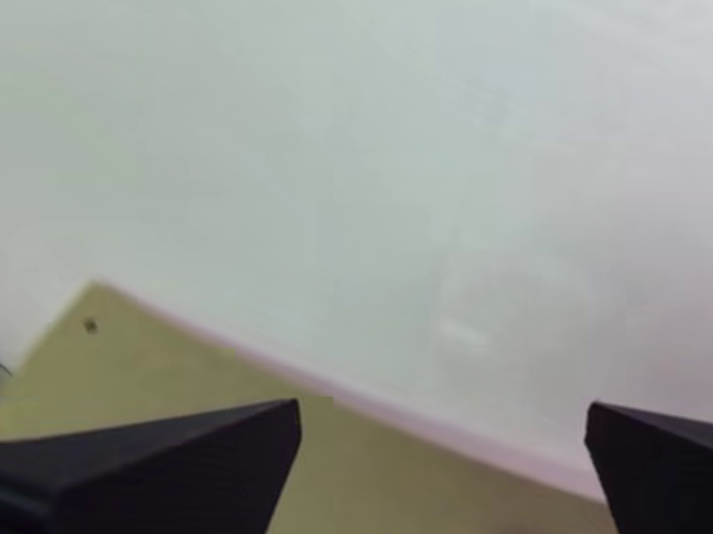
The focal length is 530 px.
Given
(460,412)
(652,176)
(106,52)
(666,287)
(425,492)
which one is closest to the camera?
(652,176)

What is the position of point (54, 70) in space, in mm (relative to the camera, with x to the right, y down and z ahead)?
(-157, -97, 222)

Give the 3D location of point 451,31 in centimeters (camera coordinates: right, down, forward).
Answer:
(2.6, -7.1, 14.5)

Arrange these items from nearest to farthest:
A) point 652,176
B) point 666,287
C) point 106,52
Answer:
1. point 652,176
2. point 666,287
3. point 106,52

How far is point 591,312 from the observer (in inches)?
7.40

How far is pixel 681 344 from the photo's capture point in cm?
17.9

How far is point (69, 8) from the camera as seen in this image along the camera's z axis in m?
0.194

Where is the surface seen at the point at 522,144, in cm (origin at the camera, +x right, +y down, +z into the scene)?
(5.2, -4.0, 15.9)

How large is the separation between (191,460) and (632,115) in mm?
145

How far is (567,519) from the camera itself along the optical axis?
0.219 m

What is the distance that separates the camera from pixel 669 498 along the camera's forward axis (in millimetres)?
65

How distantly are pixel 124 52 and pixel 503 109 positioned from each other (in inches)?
6.25

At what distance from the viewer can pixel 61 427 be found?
0.741 feet

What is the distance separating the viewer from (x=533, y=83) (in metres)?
0.145

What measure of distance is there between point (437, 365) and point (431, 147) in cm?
11.0

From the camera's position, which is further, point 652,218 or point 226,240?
point 226,240

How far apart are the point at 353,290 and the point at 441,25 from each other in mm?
122

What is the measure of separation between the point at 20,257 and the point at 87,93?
0.202 m

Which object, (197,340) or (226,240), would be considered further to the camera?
(197,340)

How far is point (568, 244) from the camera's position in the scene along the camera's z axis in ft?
0.572

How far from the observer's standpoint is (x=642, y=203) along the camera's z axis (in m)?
0.153

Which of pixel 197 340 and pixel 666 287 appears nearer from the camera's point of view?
pixel 666 287

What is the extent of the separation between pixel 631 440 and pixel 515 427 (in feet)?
0.579
